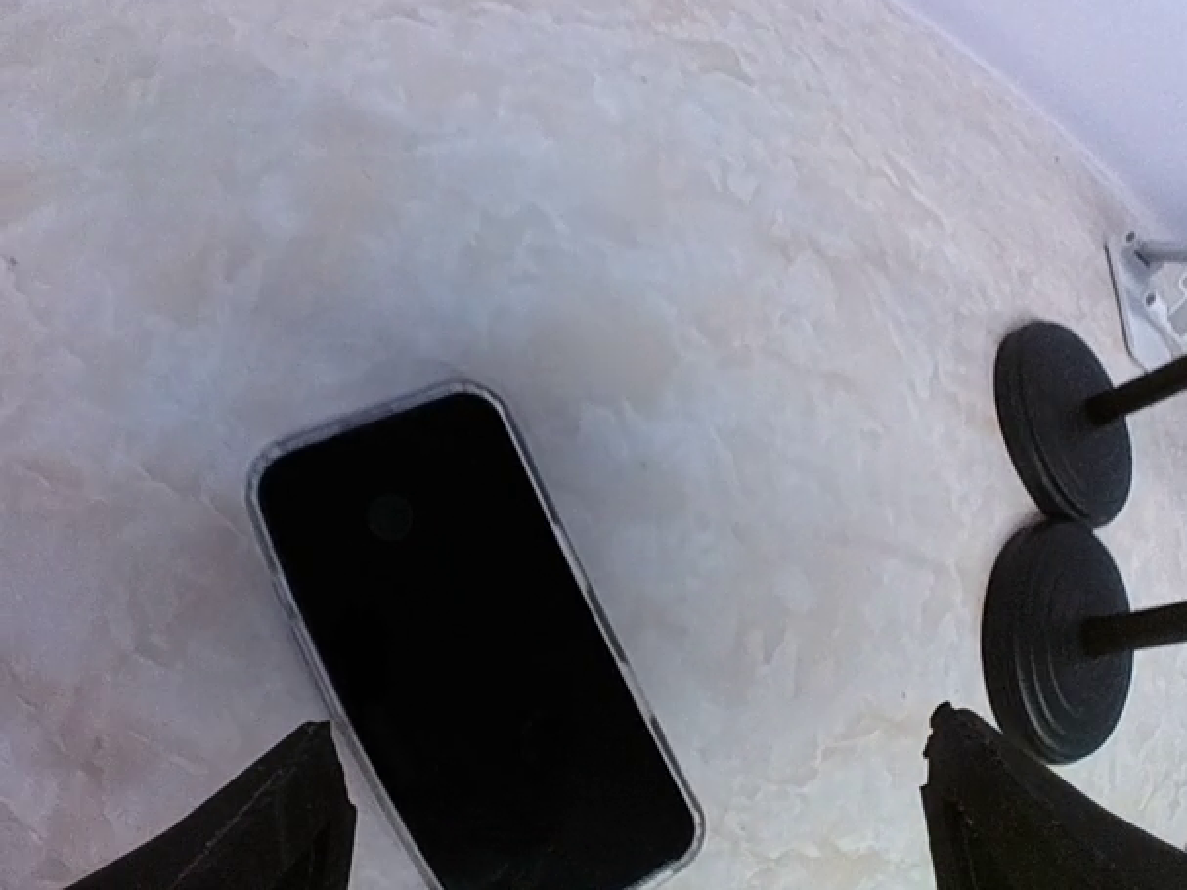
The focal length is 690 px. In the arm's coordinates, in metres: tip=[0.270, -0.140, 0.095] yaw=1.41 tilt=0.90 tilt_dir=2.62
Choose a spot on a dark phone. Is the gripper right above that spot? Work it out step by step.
Dark phone: pixel (523, 767)
Going straight down, the gripper lands at: (504, 725)
Offset right in the image ≈ 0.005 m
Offset up in the image ≈ -0.011 m
Image right, in the arm's axes = (cos(yaw), sin(yaw)) = (cos(1.41), sin(1.41)) = (0.160, 0.987)
Image up, in the arm's axes = (-sin(yaw), cos(yaw)) = (-0.987, 0.160)
Move = offset right × image right + offset up × image up = 0.005 × (0.160, 0.987) + (-0.011) × (-0.987, 0.160) = (0.012, 0.003) m
Target = tip + move = (0.270, -0.140) + (0.012, 0.003) = (0.282, -0.137) m
Length of the move = √(0.012² + 0.003²) = 0.012 m
Lined up (within 0.02 m)? 0.012 < 0.02, so yes
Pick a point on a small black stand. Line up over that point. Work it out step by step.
Small black stand: pixel (1062, 634)
Going straight down, the gripper lands at: (504, 725)
Offset right in the image ≈ 0.228 m
Offset up in the image ≈ 0.013 m
Image right, in the arm's axes = (cos(yaw), sin(yaw)) = (cos(1.41), sin(1.41)) = (0.160, 0.987)
Image up, in the arm's axes = (-sin(yaw), cos(yaw)) = (-0.987, 0.160)
Move = offset right × image right + offset up × image up = 0.228 × (0.160, 0.987) + 0.013 × (-0.987, 0.160) = (0.024, 0.227) m
Target = tip + move = (0.270, -0.140) + (0.024, 0.227) = (0.294, 0.087) m
Length of the move = √(0.024² + 0.227²) = 0.228 m
Lined up already (within 0.02 m)? 0.228 ≥ 0.02, so no
